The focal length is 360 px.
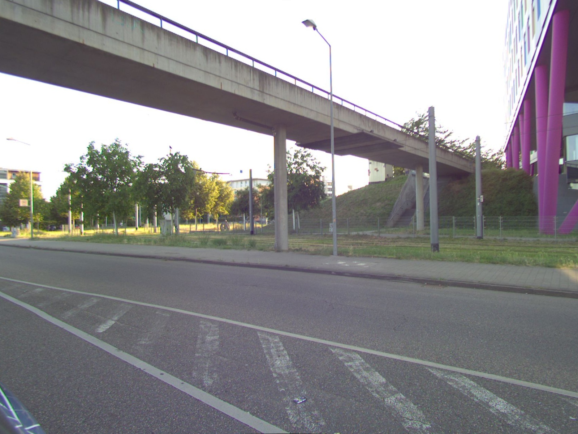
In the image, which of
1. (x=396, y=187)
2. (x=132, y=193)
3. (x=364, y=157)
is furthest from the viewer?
(x=396, y=187)

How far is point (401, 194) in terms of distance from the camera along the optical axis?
134 feet

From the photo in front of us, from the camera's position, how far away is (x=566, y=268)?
9780 millimetres

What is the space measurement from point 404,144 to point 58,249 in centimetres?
2255

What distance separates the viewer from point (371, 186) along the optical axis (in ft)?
154

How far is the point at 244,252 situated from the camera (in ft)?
54.8

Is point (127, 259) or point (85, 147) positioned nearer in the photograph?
point (127, 259)

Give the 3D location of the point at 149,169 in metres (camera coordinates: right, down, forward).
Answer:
(-8.85, -2.91, 22.81)

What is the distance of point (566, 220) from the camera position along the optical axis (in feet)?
93.8

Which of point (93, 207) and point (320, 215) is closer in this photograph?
point (93, 207)

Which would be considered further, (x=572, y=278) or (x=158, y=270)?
(x=158, y=270)

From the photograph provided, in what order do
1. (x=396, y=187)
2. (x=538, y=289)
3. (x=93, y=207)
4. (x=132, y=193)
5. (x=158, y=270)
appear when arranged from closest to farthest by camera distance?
(x=538, y=289), (x=158, y=270), (x=132, y=193), (x=93, y=207), (x=396, y=187)

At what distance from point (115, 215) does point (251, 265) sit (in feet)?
70.3

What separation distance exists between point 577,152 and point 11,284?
127 feet

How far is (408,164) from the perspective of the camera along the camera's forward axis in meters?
30.7

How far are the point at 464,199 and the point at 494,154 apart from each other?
4075 cm

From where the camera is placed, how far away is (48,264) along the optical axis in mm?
13610

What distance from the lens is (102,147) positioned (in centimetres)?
2907

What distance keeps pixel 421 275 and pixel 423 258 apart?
10.7 feet

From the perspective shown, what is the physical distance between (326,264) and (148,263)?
6.95 m

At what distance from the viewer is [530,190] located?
106 ft

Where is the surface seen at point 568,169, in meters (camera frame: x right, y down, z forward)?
(28.28, -4.64, 36.46)

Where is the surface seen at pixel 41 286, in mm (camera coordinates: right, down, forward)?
(-5795, 1596, 8458)
